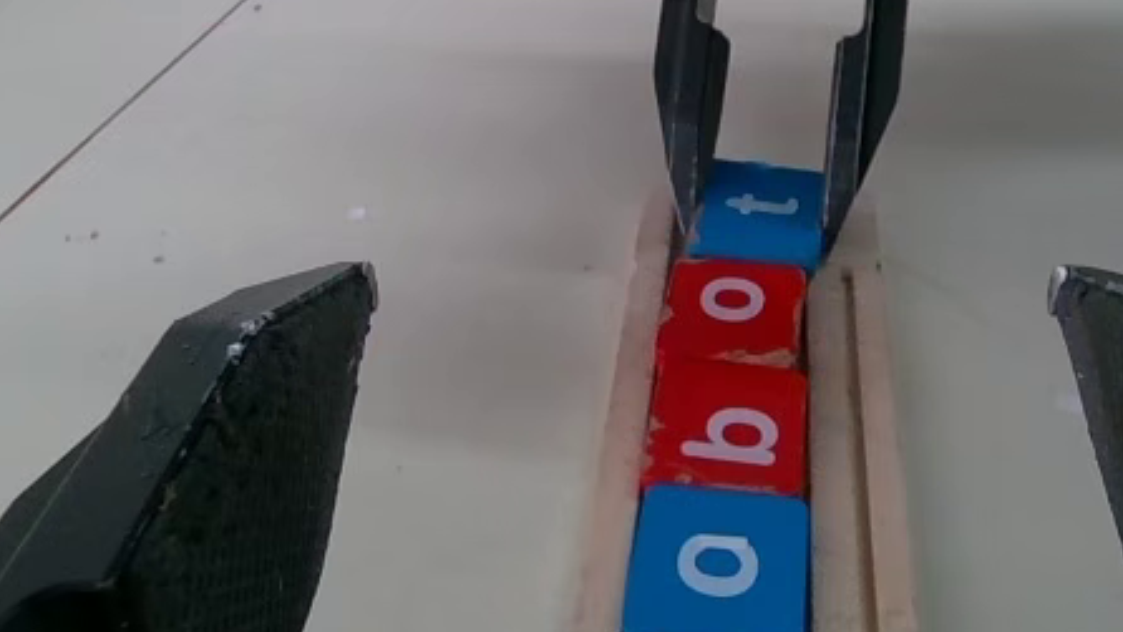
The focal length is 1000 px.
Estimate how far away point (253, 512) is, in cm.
7.1
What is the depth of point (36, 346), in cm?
22.9
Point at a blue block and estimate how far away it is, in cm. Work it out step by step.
Pixel: (721, 557)
Endpoints: (630, 564), (806, 574)
Apparent size = sqrt((806 - 630)^2 + (574 - 564)^2) = 176 px
Actual size ≈ 3.1 cm
Distance = focal length * actual size / apparent size = 1000 * 3.1 / 176 = 17.6 cm
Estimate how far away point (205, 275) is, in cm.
24.6
